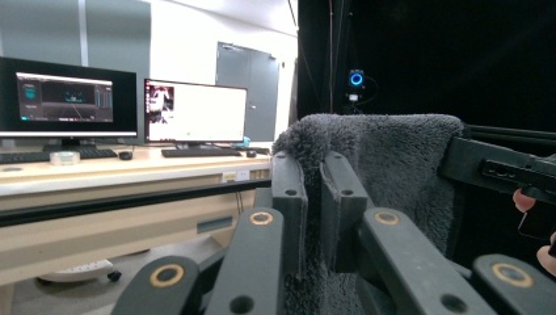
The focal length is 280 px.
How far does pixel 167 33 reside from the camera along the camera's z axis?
3.96m

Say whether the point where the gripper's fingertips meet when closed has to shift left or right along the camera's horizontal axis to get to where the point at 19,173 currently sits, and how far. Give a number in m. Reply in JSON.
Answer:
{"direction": "left", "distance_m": 0.946}

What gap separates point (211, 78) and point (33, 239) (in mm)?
3725

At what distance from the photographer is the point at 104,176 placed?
1141 millimetres

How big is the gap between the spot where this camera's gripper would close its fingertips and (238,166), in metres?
1.43

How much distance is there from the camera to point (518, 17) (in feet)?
3.14

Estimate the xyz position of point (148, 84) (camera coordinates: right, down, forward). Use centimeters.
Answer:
(-69.0, -38.9, 152.1)

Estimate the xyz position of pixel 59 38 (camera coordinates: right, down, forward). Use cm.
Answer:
(-114.4, -62.2, 148.1)

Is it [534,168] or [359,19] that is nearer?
[534,168]

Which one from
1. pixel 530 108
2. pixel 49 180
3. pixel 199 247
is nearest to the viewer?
pixel 530 108

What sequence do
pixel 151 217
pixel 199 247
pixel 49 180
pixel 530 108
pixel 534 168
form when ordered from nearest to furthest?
pixel 534 168
pixel 530 108
pixel 49 180
pixel 151 217
pixel 199 247

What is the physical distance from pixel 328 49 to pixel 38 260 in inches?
61.88

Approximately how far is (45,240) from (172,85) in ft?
3.05

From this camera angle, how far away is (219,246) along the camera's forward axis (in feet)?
6.75

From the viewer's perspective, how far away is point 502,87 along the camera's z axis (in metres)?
1.00

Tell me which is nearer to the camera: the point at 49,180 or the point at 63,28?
the point at 49,180

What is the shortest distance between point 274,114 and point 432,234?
5.30 m

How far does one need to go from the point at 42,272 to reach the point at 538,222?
151.0 cm

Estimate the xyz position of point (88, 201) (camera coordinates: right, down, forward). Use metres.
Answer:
(-0.600, 0.142, 0.897)

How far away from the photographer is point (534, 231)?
0.576ft

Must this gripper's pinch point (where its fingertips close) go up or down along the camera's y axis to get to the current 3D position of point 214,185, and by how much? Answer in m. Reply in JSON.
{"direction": "down", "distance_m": 0.112}

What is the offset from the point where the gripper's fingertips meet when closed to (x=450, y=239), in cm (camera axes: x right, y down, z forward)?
(9.3, 4.3, 5.6)

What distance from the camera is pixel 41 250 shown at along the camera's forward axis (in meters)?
1.11

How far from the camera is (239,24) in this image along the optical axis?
4576 mm

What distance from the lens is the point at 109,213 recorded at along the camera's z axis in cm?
123.4

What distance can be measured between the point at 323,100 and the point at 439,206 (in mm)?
1360

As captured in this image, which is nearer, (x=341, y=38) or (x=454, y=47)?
(x=454, y=47)
